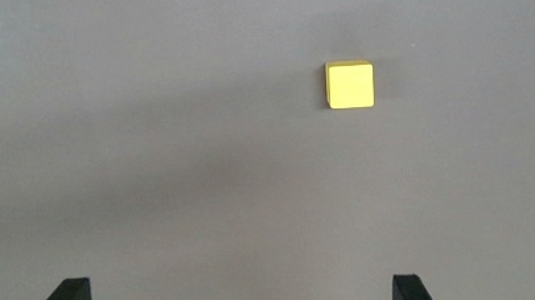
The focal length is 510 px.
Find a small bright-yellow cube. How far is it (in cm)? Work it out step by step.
Pixel: (348, 78)
Edges: (326, 84), (373, 84)
Apparent size = 373 − 326 = 47 px
Actual size ≈ 5.3 cm
Distance from the camera = focal length × actual size ÷ apparent size = 510 × 5.3 ÷ 47 = 57.5 cm
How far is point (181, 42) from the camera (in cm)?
62.8
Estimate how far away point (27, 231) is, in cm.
67.8
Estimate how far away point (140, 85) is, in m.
0.639
